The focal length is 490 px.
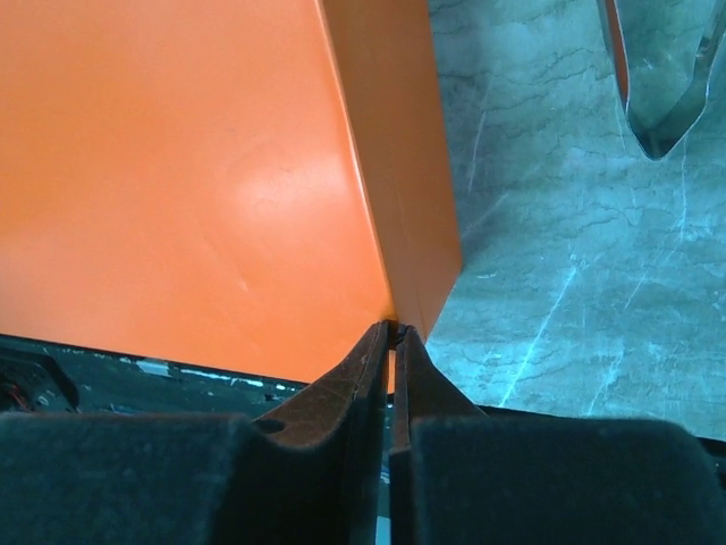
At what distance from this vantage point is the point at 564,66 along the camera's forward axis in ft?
0.492

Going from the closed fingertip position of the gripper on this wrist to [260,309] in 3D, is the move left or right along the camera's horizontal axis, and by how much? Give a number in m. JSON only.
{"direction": "left", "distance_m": 0.042}

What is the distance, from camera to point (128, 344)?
0.689 feet

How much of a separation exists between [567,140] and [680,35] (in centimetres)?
4.3

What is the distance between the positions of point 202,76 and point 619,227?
0.145 metres

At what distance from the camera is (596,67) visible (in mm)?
146

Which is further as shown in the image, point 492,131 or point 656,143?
point 492,131

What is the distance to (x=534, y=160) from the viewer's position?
17.0 centimetres

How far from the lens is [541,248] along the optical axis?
7.38 inches

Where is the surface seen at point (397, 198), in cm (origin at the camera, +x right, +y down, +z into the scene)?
(1.1, -2.2, 14.6)

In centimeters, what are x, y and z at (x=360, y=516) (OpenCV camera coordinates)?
(0.0, 4.0, 8.1)

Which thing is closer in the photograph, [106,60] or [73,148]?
[106,60]

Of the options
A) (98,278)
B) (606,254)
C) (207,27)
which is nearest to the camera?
(207,27)

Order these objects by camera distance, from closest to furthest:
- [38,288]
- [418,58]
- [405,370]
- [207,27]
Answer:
[405,370]
[207,27]
[418,58]
[38,288]

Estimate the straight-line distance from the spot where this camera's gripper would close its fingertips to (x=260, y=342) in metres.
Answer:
0.051

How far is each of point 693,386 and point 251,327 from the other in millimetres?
179

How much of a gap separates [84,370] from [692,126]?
1.448 ft

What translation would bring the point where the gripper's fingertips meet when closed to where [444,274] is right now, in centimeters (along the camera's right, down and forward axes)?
(2.2, -1.7, 3.6)

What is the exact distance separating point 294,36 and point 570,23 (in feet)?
0.276

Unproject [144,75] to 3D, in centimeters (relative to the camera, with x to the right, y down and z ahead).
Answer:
(-6.3, -5.7, 14.9)

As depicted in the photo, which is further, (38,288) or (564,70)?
(38,288)

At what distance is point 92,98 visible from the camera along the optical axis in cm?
16.2

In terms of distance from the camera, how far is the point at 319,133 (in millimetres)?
130

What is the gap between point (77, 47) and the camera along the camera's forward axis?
0.158 m

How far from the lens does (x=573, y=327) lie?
0.660ft

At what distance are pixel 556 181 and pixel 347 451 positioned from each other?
0.450ft

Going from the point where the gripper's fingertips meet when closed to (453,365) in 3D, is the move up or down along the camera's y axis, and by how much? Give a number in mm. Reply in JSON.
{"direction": "down", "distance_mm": 28}
